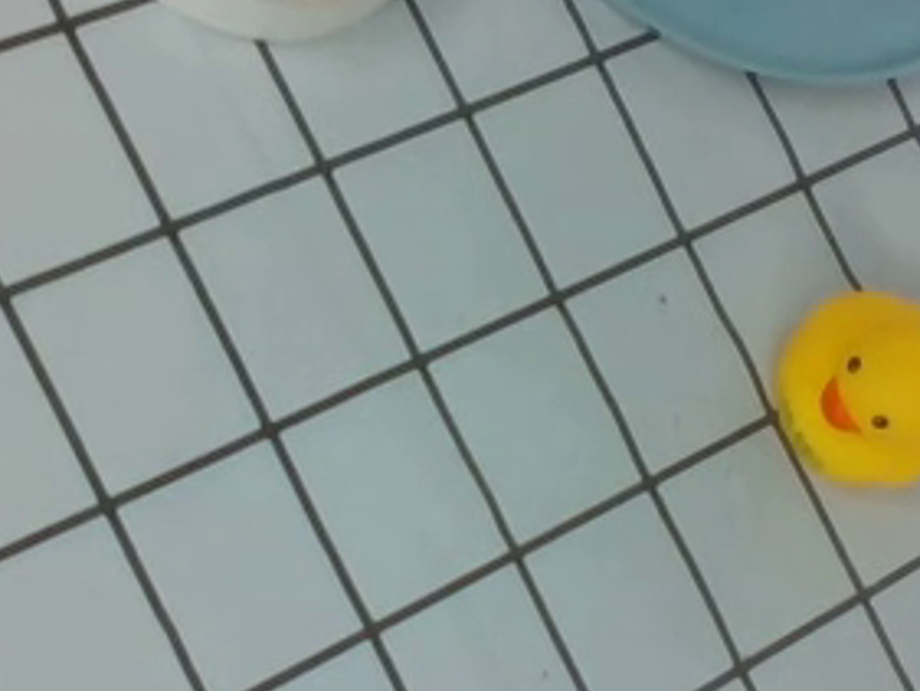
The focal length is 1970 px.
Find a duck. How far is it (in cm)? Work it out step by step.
Position in the image: (875, 391)
Edge pixels: (833, 483), (906, 300)
Size in the image = √((906 - 833)² + (483 - 300)²) = 197 px
Real size ≈ 4.6 cm
Depth = focal length · real size / size in the image = 1970 · 4.6 / 197 = 46.0 cm
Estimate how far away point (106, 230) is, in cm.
41.7
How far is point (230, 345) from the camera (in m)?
0.42
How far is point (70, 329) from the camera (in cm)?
40.9
